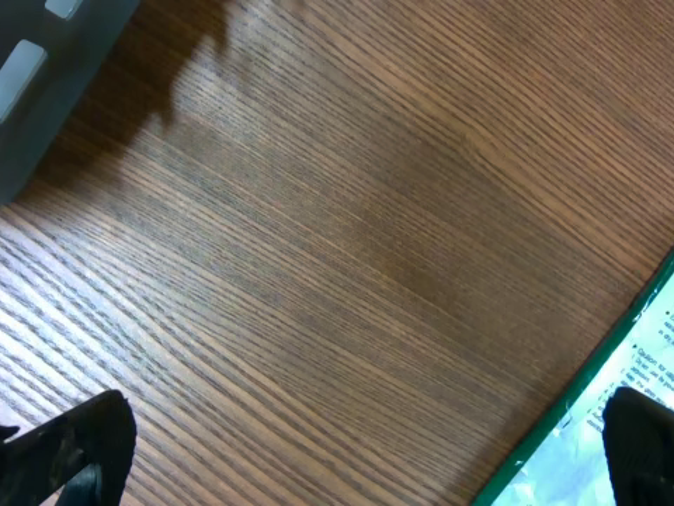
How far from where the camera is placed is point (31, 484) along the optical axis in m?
0.067

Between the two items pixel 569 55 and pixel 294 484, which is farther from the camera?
pixel 294 484

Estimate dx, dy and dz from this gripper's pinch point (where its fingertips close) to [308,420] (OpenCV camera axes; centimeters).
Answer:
(-1.8, 3.7, 9.9)

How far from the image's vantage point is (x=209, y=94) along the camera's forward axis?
0.599ft

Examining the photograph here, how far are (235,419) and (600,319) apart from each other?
0.160m

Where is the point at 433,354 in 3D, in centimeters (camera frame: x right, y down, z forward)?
(4.1, 4.3, 18.9)

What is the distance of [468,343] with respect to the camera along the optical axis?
18.7 centimetres

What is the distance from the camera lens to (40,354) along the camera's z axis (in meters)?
0.196

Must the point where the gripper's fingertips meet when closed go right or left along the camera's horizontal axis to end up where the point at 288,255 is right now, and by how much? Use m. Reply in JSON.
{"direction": "left", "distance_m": 0.026}

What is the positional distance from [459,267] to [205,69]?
128mm

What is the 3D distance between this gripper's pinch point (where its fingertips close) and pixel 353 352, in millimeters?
95

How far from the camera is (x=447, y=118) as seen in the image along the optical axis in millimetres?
179

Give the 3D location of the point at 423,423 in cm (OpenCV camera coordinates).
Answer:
(3.7, 7.3, 19.2)

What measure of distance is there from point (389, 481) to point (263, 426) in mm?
59

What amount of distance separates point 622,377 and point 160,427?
0.192 m

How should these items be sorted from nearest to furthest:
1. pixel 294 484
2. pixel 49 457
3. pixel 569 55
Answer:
pixel 49 457
pixel 569 55
pixel 294 484

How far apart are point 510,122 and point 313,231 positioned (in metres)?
0.090

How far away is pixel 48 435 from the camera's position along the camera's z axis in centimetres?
7.5

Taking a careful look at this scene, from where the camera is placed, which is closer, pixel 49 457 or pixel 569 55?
pixel 49 457

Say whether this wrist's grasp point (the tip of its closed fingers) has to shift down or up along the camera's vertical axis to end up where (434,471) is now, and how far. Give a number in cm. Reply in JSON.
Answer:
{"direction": "down", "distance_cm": 6.1}

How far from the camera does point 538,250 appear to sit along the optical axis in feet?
0.598

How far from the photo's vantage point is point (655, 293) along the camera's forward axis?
6.86 inches

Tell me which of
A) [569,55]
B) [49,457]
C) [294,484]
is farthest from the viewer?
[294,484]

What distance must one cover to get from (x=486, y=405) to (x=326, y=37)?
6.47 inches

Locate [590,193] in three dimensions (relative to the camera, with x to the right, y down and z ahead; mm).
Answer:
(104, -25, 179)

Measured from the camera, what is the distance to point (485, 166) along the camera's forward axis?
0.591ft
